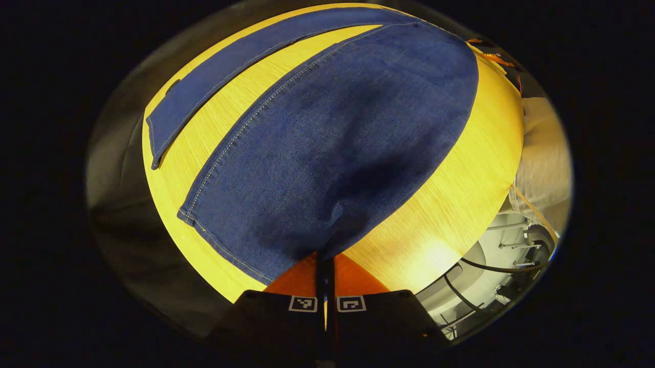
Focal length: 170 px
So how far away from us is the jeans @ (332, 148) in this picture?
Close to 12.6 cm.

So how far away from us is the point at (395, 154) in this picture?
Close to 12.3 cm.

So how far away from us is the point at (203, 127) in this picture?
Close to 13.9 cm.

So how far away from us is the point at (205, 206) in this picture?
Close to 13.5 cm.

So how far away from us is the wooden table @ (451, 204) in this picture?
Close to 12.4 cm.

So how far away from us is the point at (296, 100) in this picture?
Close to 12.5 cm.

